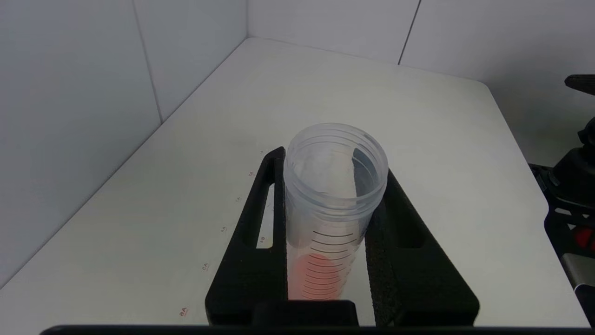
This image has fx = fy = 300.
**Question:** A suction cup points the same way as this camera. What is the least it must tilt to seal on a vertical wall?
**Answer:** approx. 44 deg

